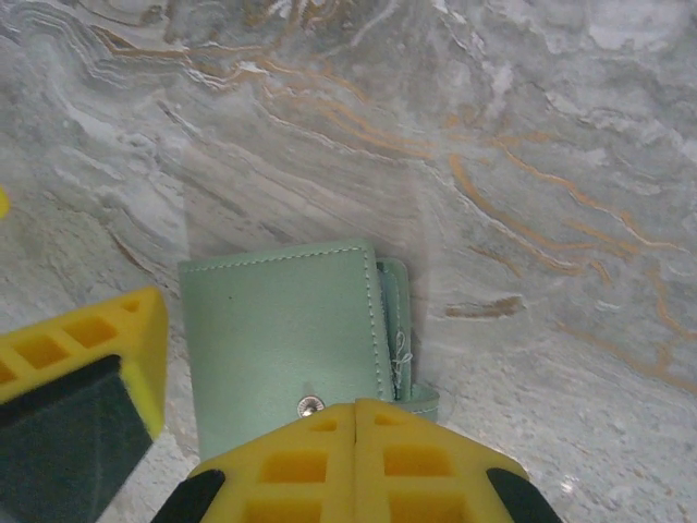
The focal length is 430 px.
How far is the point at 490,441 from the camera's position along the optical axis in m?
0.140

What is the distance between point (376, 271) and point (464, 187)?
0.127 feet

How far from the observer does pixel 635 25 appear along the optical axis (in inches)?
4.70

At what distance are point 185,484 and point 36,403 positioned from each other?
0.142ft

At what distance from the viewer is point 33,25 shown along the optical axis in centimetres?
17.1

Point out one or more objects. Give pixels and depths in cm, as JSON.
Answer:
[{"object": "pale sage-green stitched card holder", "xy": [283, 338], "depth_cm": 14.4}]

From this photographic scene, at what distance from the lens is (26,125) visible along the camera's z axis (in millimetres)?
177

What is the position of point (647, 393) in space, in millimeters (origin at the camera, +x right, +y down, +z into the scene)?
(89, 40, 127)

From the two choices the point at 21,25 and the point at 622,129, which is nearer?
the point at 622,129

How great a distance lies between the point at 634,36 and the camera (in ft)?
0.393

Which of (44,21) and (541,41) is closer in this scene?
(541,41)

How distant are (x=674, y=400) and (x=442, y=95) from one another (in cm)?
11.6

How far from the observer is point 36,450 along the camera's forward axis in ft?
0.275

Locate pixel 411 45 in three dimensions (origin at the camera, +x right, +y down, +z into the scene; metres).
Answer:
(0.020, -0.069, 0.135)

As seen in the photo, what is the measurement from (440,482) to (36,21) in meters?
0.220

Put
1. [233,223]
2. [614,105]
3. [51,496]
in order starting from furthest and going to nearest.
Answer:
[233,223]
[614,105]
[51,496]

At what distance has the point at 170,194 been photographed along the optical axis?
0.162m

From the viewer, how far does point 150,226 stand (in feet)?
0.543
